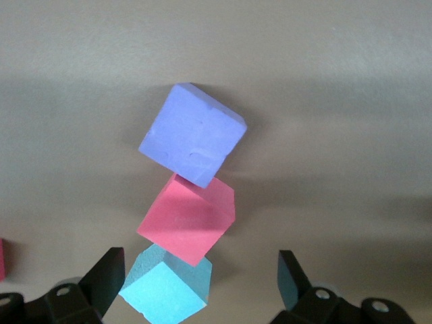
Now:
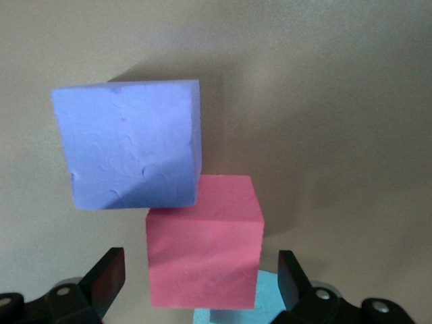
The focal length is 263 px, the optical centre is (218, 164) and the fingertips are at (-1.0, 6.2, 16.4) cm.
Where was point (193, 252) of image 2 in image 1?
[186, 213]
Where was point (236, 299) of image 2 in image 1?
[188, 254]
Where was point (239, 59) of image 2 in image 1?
[271, 121]
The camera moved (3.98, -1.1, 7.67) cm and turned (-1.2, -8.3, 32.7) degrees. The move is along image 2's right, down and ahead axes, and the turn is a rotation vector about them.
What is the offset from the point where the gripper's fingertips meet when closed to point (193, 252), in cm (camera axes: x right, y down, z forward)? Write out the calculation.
Match in image 1: (186, 213)
Lens distortion: small
With the camera's turn undone = (186, 213) rotated by (1.2, 8.3, -32.7) degrees = (252, 207)
Disparity in x = 252 − 193 = 59 px
Pixels from centre = 252 − 218 = 34 px
Depth = (focal length × move right − pixels from centre × move ahead) / disparity = (263 × 3.98 − 34 × 7.67) / 59 = (1046.74 − 260.78) / 59 = 785.96 / 59 = 13.3 cm
Right of the camera = (x − centre x) × depth / focal length = (193 − 218) × 13.3 / 263 = -1.3 cm
Down from the camera = (y − centre y) × depth / focal length = (252 − 164) × 13.3 / 263 = 4.5 cm
From the fingertips = (right, down, depth) − fingertips = (-1.3, 4.5, 13.3) − (-1.0, 6.2, 16.4) = (-0.3, -1.7, -3.1) cm
If I closed now, would that point be between the fingertips? no
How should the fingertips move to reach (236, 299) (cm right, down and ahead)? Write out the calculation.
Match in image 1: (188, 254)
Lens distortion: small
With the camera's turn undone = (188, 254) rotated by (1.2, 8.3, -32.7) degrees = (276, 240)
Disparity in y = 240 − 299 = -59 px
Pixels from centre = 240 − 164 = 76 px
Depth = (focal length × move down − pixels from centre × move ahead) / disparity = (263 × (-1.1) − 76 × 7.67) / (-59) = (-289.3 − 582.92) / (-59) = -872.22 / (-59) = 14.8 cm
Right of the camera = (x − centre x) × depth / focal length = (236 − 218) × 14.8 / 263 = 1.0 cm
Down from the camera = (y − centre y) × depth / focal length = (299 − 164) × 14.8 / 263 = 7.6 cm
From the fingertips = (right, down, depth) − fingertips = (1.0, 7.6, 14.8) − (-1.0, 6.2, 16.4) = (2.0, 1.4, -1.6) cm
If I closed now, would that point be between the fingertips? maybe
